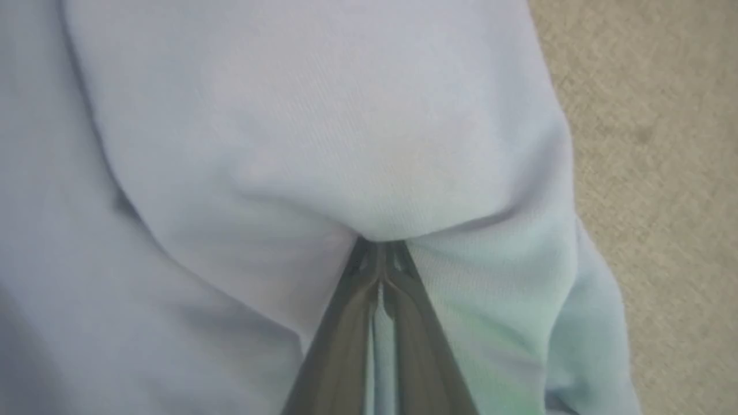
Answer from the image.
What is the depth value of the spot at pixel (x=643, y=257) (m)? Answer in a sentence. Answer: Looking through the camera, the spot at pixel (x=643, y=257) is about 0.105 m away.
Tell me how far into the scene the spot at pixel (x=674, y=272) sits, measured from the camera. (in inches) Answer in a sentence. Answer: The spot at pixel (x=674, y=272) lies at roughly 4.2 in from the camera.
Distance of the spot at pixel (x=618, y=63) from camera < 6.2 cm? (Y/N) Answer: N
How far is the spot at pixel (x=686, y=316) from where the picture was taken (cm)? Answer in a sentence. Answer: The z-distance from the camera to the spot at pixel (x=686, y=316) is 10.9 cm.
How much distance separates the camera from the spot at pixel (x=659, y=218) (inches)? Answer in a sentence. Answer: From the lens, the spot at pixel (x=659, y=218) is about 4.2 in away.
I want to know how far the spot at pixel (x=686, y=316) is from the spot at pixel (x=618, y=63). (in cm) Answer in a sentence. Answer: Taking depth into account, the spot at pixel (x=686, y=316) and the spot at pixel (x=618, y=63) are 10.5 cm apart.
